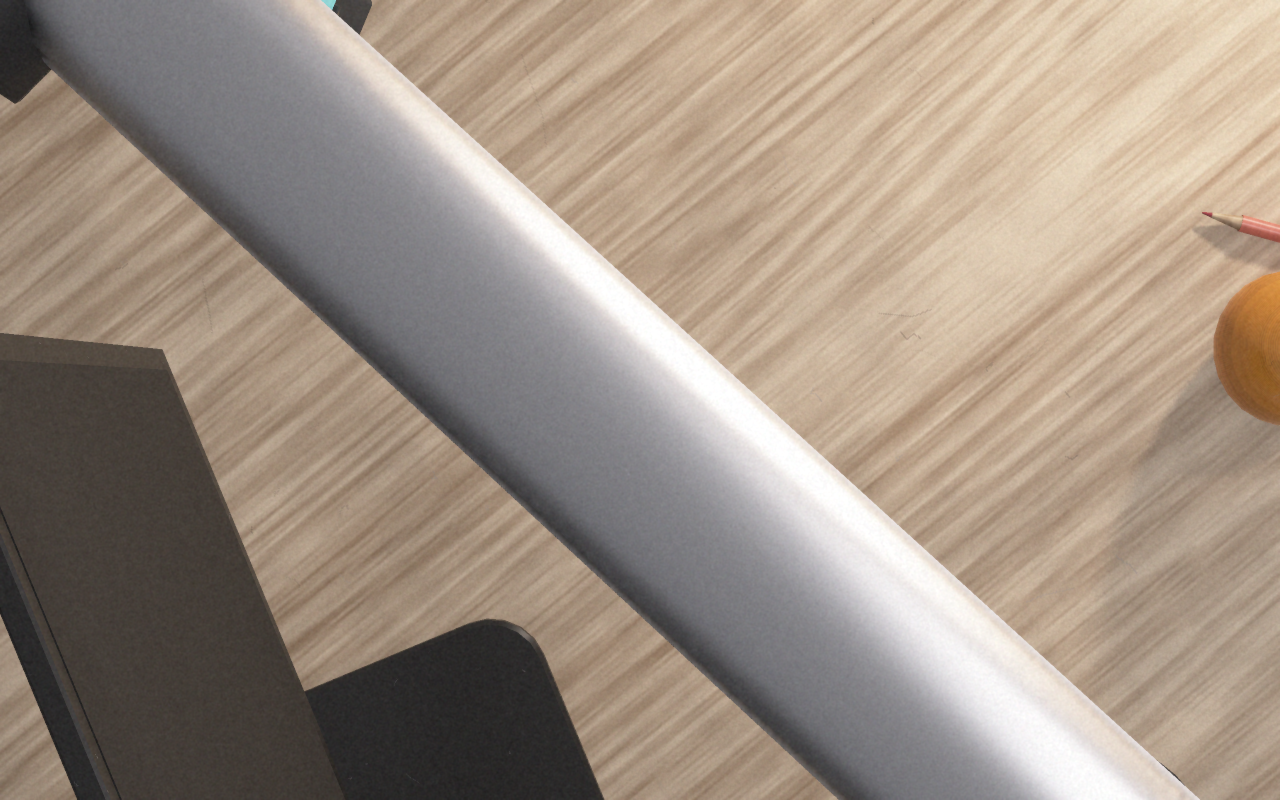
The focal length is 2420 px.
* **the point at (1257,376) distance from lens:** 103 centimetres
* **the point at (443,703) depth beyond the point at (154,485):** 25 centimetres
* **camera-to-point at (256,537) distance:** 109 centimetres
